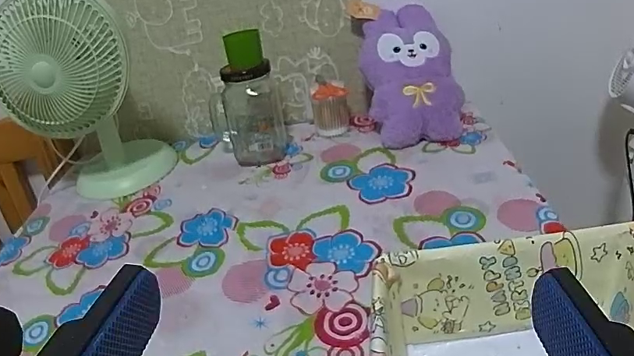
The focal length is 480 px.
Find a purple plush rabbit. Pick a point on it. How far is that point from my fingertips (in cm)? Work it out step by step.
Where the fingertips would meet: pixel (348, 271), depth ≈ 12.9 cm
Purple plush rabbit: pixel (407, 59), depth ≈ 67.0 cm
Forward = object depth - fingertip depth = 67.0 - 12.9 = 54.1 cm
Right of the fingertips ≈ 8.7 cm
Down from the fingertips ≈ -14.8 cm
Total distance = sqrt(forward^2 + right^2 + down^2) = sqrt(54.1^2 + 8.7^2 + (-14.8)^2) = 56.8 cm
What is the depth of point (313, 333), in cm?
37.9
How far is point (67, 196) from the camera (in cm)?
65.7
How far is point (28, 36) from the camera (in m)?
0.493
